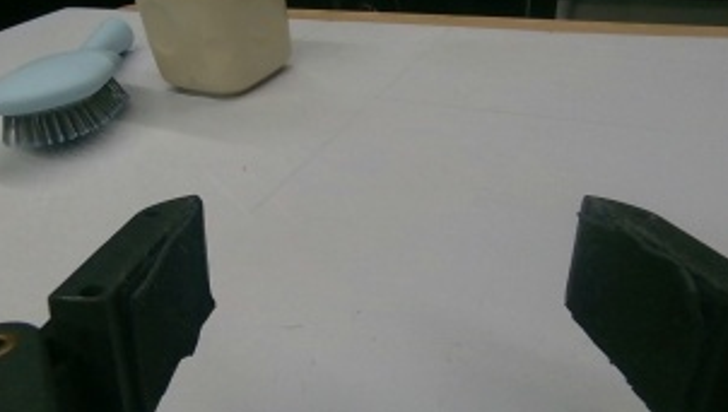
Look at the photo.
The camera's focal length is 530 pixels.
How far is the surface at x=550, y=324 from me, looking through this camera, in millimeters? 177mm
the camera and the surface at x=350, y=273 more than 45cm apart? Nope
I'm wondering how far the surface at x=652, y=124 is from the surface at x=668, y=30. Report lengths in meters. 0.199m
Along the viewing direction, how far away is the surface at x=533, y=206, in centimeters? 23.1cm
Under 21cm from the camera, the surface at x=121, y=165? Nope
